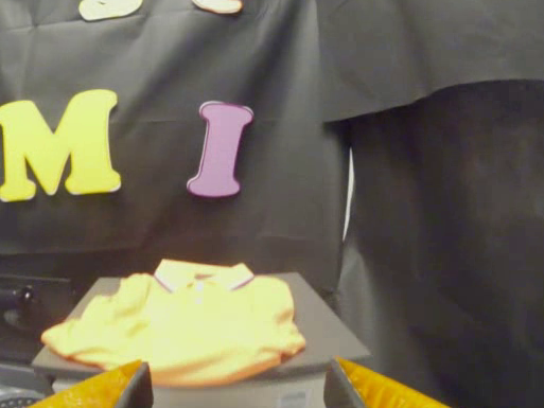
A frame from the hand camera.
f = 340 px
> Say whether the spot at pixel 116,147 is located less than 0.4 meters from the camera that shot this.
No
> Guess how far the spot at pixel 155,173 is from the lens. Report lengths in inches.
34 inches
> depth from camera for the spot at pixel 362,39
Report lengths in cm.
63 centimeters
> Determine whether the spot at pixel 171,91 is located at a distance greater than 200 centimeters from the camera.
No
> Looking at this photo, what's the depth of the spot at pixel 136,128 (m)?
0.82 meters
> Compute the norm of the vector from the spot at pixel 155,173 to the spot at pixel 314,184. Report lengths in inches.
17 inches
